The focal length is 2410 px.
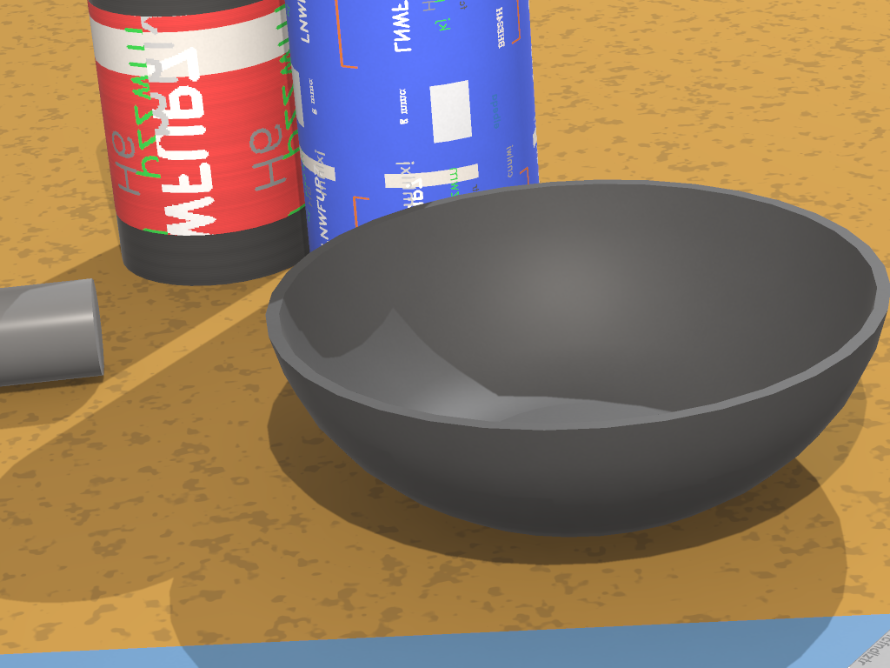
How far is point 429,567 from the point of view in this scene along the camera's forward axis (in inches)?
20.19

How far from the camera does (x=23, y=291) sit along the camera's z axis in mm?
602

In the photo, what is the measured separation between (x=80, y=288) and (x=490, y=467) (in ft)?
0.535

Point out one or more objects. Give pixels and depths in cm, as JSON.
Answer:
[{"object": "bowl", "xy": [580, 348], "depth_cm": 58.5}]

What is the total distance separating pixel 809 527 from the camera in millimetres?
517

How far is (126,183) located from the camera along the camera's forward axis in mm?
662

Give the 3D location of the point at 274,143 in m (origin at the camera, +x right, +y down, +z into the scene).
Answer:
(-0.046, -0.052, 0.655)

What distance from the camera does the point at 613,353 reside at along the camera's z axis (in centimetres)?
58.3

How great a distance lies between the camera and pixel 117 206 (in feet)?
2.207

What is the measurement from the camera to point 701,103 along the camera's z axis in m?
0.773

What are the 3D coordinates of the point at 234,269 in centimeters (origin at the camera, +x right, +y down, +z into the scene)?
(-5.8, -1.8, 66.2)

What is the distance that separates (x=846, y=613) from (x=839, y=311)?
0.283 feet

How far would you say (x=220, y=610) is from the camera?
503mm

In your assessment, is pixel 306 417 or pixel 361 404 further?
pixel 306 417

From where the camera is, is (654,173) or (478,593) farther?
(654,173)

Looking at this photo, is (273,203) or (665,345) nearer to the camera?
(665,345)

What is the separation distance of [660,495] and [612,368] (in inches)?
3.87

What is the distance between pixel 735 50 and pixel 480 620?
1.233 feet
